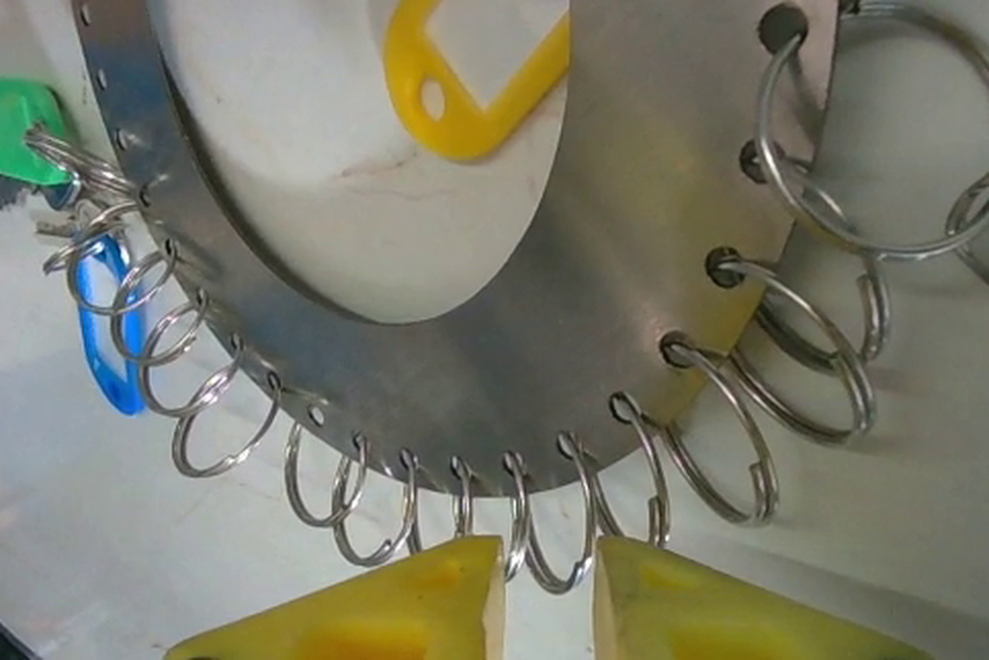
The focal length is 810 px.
**Question:** Under the rule 'ignore the green key tag at (3,107) unless it is the farther of it and the yellow tag at (467,132) from the lens', is the green key tag at (3,107) ignored?
A. yes B. no
**Answer:** B.

**Question:** Seen from the camera, is the motion left or right when the hand shifts sideways from where the yellow tag at (467,132) is to where the green key tag at (3,107) is?
A. left B. right
**Answer:** A.

**Question:** With the picture turned half a revolution, where would the green key tag at (3,107) lie relative to the gripper, right or left?
A. left B. right
**Answer:** B.

